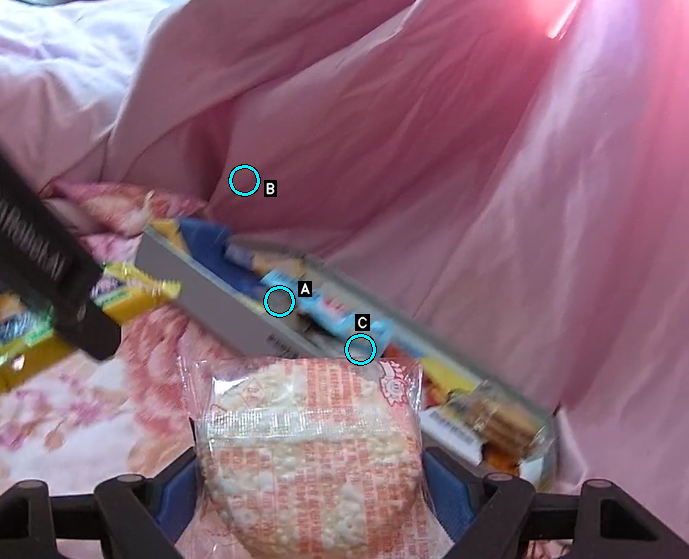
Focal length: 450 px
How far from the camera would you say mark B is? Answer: 52.4 centimetres
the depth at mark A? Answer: 30.6 centimetres
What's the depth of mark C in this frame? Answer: 28.4 centimetres
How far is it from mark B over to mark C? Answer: 31.7 centimetres
